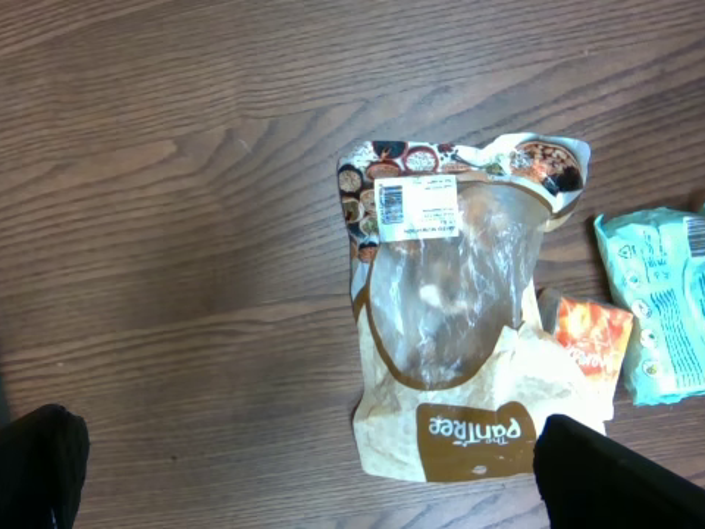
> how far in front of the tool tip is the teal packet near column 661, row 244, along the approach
around 203 millimeters
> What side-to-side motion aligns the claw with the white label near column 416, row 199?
right 67 millimeters
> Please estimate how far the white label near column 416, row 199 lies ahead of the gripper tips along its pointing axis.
around 204 millimeters
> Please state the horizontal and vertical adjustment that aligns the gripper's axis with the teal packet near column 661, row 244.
right 224 millimeters, then down 47 millimeters
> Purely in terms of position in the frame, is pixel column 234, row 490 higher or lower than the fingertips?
lower
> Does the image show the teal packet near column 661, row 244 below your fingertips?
no
